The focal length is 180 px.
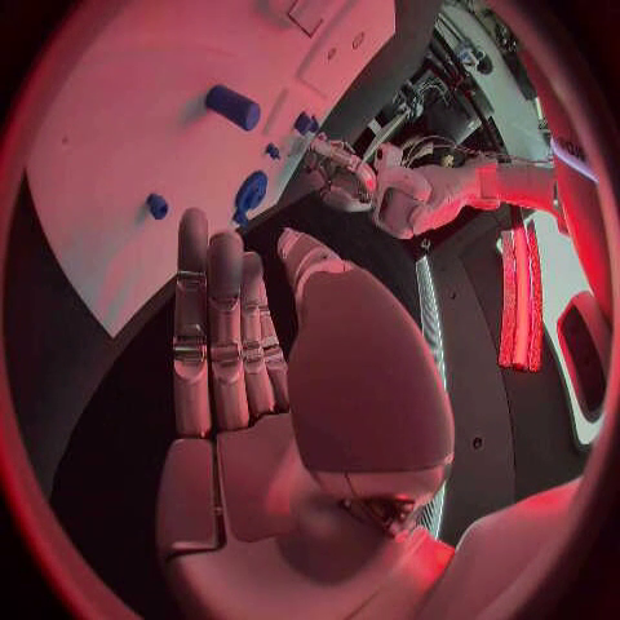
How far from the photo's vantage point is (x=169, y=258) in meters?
0.17

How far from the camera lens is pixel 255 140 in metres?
0.16

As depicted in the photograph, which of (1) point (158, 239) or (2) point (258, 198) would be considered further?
(2) point (258, 198)

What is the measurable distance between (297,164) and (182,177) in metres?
0.29

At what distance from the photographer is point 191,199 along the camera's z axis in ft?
0.48

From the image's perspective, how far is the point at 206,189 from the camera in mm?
155

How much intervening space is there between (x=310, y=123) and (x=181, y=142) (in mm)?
171

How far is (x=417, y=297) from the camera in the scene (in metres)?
2.18

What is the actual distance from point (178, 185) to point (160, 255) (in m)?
0.07

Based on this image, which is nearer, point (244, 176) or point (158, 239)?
point (158, 239)

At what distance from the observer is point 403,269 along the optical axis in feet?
6.98

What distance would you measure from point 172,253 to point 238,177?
11.4 centimetres

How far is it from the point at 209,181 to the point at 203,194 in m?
0.01

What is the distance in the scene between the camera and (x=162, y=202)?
0.09 m

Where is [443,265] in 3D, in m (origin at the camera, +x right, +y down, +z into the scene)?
(2.016, -0.510, 2.051)

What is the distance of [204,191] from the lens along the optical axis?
0.513 ft

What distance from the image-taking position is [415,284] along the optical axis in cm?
223.9

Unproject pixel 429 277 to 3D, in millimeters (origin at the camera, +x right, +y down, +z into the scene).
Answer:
(1829, -378, 2184)

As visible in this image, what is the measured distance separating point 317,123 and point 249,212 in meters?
0.18

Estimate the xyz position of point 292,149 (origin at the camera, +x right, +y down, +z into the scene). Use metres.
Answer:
(-0.023, -0.223, 0.256)
